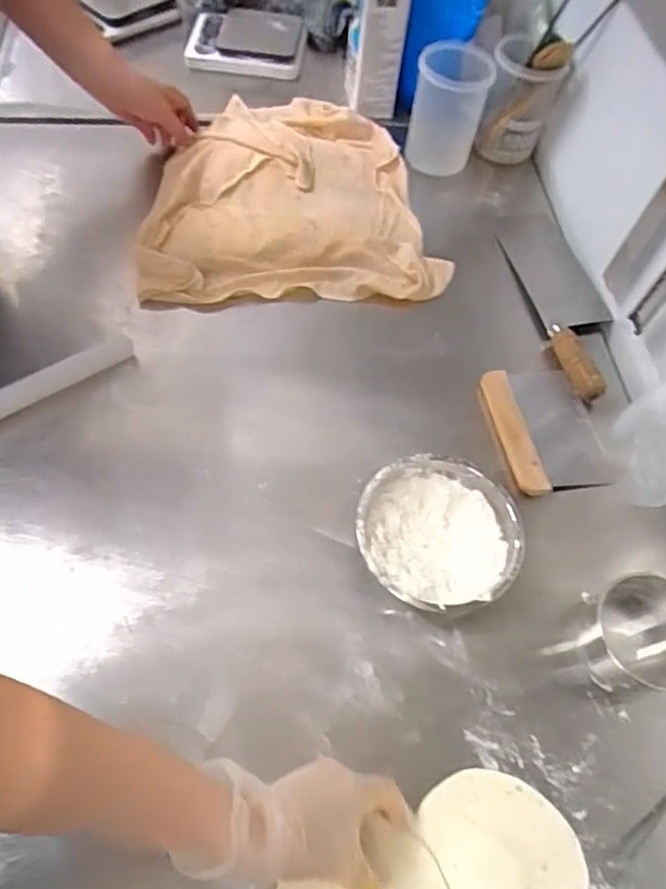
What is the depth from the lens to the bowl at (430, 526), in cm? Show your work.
Opposite edges: (355, 535), (524, 535)
Physical span across the line of sight ~ 15.9 cm
Span in pixels = 524 - 355 = 169 px
Focal length ~ 610 px
Distance = focal length * physical span / span in pixels = 610 * 15.9 / 169 = 57.4 cm
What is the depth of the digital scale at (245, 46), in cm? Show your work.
Opposite edges: (188, 37), (304, 51)
Physical span across the line of sight ~ 18.8 cm
Span in pixels = sqrt((304 - 188)**2 + (51 - 37)**2) = 117 px
Distance = focal length * physical span / span in pixels = 610 * 18.8 / 117 = 98.0 cm
